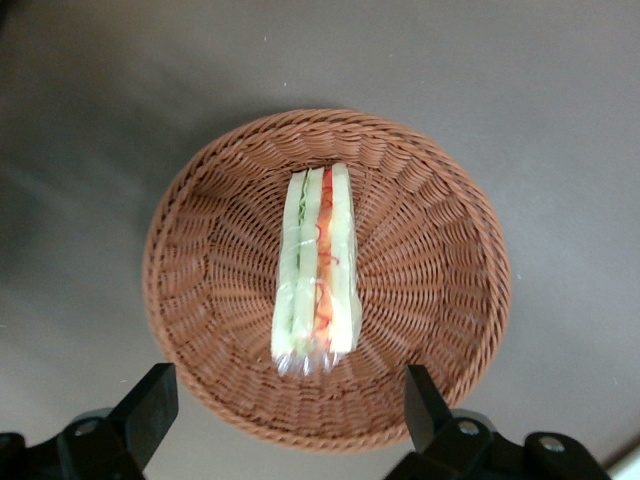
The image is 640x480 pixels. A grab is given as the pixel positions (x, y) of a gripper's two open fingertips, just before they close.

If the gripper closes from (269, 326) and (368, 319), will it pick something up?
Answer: Yes

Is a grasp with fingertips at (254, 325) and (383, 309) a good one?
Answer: Yes

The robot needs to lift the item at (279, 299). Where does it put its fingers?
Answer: [[255, 316], [373, 285]]

